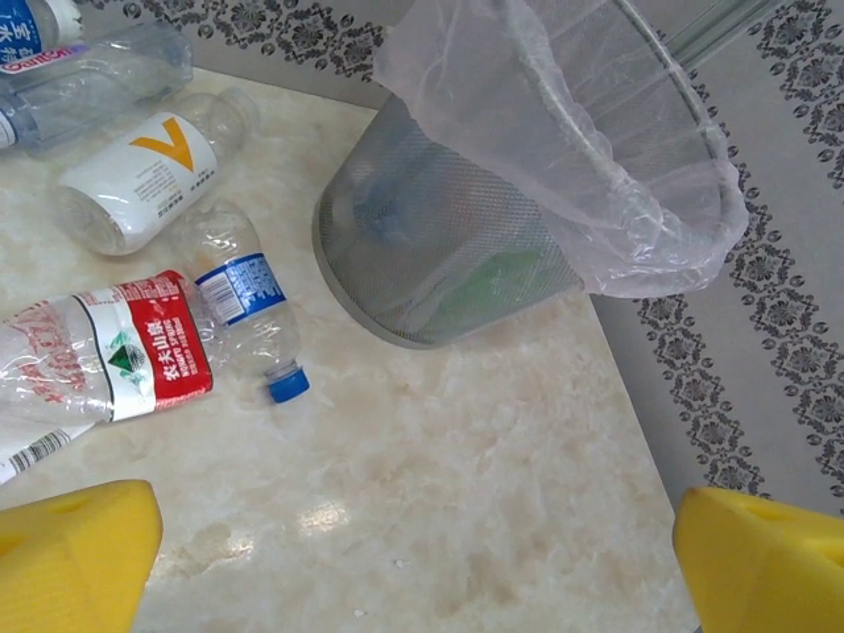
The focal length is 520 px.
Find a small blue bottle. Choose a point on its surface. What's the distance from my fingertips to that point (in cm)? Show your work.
Where the fingertips would meet: at (417, 510), depth ≈ 9.4 cm
Small blue bottle: at (244, 297), depth ≈ 37.9 cm
Ahead = object depth − fingertip depth = 37.9 − 9.4 = 28.5 cm
Right of the fingertips ≈ -12.4 cm
Down from the fingertips ≈ -5.1 cm
Total distance = √(ahead² + right² + down²) = √(28.5² + (-12.4)² + (-5.1)²) = 31.5 cm
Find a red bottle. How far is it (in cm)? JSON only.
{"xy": [125, 363], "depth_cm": 30.7}
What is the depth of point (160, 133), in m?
0.37
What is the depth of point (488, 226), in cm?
35.3
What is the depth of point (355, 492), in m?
0.43
